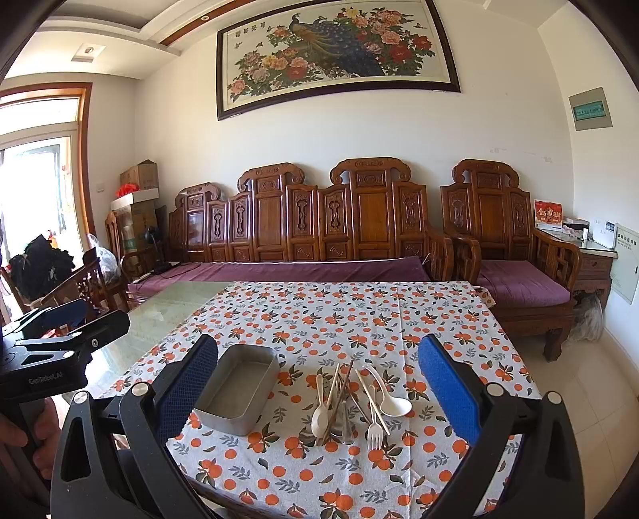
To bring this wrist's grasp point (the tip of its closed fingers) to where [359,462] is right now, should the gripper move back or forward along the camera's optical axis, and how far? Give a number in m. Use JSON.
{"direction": "forward", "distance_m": 0.159}

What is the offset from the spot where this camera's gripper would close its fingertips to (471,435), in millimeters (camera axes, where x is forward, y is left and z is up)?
(-74, -50, -19)

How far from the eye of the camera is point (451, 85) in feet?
3.653

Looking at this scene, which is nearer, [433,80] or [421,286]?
[421,286]

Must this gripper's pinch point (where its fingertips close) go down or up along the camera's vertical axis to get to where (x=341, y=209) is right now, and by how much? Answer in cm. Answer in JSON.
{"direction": "up", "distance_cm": 42.3}

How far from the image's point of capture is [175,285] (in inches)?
42.87

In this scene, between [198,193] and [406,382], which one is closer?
[406,382]

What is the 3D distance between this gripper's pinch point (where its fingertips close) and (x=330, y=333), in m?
0.531

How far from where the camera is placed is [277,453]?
1.028ft

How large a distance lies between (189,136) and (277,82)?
2.998 feet

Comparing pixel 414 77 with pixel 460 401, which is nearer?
pixel 460 401

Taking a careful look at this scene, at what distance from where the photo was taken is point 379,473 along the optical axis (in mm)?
263

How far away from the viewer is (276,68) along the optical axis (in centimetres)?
134.9

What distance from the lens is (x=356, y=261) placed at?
149.3 centimetres

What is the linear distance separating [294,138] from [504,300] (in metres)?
1.589

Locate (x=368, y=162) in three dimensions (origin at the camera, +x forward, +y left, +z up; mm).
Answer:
(1444, -319, 682)

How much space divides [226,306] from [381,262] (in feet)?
3.054

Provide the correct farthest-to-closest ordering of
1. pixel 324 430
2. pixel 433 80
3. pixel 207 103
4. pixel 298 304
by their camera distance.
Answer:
1. pixel 207 103
2. pixel 433 80
3. pixel 298 304
4. pixel 324 430

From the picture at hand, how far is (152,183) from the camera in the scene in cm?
185.9

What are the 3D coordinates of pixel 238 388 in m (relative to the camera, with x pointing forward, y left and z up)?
(0.462, 0.169, -0.253)

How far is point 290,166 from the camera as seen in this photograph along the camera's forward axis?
1.575m

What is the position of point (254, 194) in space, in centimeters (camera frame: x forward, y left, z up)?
(169.1, 46.3, 54.5)

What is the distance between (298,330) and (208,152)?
176.6 centimetres

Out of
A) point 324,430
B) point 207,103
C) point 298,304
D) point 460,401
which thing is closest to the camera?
point 460,401

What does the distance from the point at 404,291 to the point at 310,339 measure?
1.297 ft

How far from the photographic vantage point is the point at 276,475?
0.273m

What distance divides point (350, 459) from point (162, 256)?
212.6cm
